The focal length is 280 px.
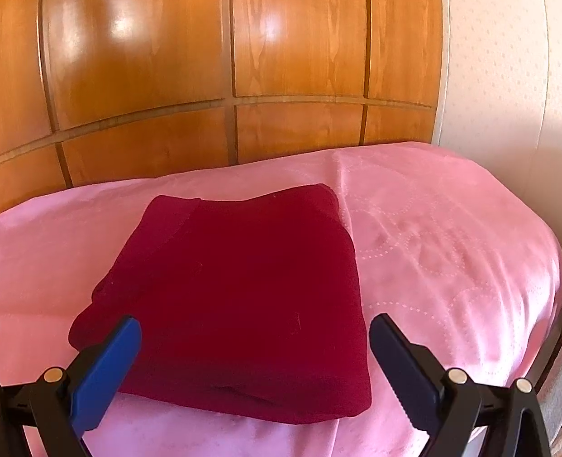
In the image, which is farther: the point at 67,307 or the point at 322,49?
the point at 322,49

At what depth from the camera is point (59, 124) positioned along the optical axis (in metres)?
0.39

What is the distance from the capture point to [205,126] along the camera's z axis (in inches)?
21.30

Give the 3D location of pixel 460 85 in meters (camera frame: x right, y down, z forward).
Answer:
(0.625, -0.486, 0.715)

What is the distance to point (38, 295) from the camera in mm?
219

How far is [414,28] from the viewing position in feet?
1.98

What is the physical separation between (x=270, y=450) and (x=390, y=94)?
2.731 feet

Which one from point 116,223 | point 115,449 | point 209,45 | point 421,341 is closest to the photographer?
point 115,449

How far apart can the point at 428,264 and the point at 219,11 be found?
0.57 meters

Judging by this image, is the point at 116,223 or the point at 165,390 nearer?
the point at 165,390

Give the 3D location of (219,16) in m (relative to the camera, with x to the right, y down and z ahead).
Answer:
(-0.108, -0.425, 0.430)

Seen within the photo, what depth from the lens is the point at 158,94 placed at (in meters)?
0.46

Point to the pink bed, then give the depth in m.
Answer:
(458, 227), 0.374 m

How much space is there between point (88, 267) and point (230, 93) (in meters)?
0.43

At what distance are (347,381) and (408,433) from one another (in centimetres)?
7.9

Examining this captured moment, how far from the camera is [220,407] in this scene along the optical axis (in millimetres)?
141

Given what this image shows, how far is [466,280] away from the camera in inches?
10.81

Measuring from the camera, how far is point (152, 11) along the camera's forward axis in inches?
14.46
